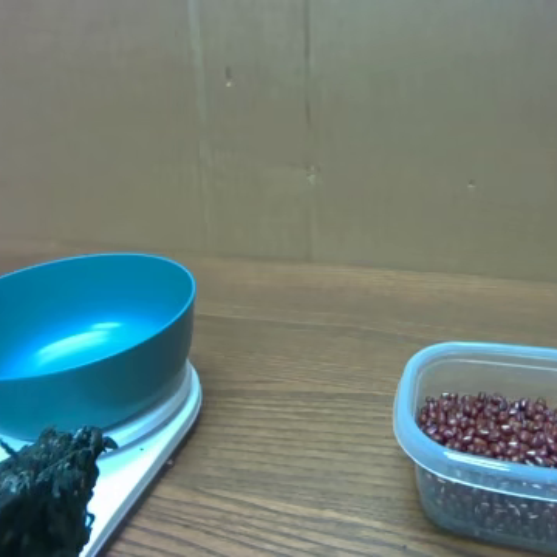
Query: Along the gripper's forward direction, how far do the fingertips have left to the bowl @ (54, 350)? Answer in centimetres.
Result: ~25.9 cm
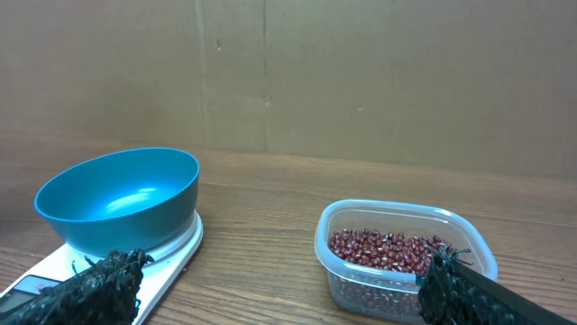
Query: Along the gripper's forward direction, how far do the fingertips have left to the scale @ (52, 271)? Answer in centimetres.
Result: ~16.2 cm
